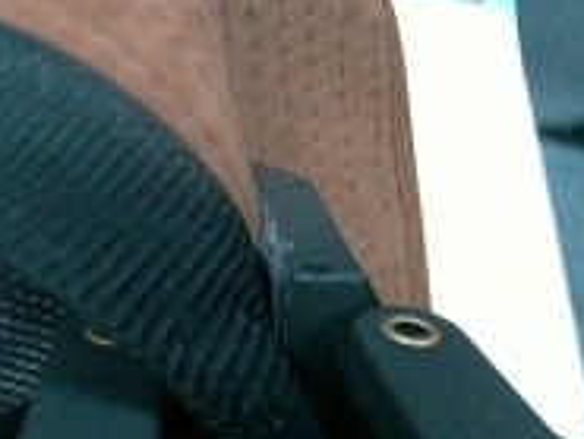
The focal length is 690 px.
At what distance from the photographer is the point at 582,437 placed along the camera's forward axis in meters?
0.268

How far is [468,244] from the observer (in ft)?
1.041

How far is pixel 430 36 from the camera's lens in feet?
1.364

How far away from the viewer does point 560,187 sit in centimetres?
128.7

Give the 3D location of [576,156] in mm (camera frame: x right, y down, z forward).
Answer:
(496, -115, 1347)

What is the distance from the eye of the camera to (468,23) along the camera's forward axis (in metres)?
0.432

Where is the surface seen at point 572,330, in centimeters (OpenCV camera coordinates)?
(10.8, 4.3, 29.9)

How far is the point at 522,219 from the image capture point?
1.096 feet

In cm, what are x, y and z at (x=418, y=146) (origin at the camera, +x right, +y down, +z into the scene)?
(5.9, -3.6, 35.2)

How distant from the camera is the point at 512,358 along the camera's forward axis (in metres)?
0.284

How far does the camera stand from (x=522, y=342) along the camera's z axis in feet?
0.950

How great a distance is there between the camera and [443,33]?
421 mm
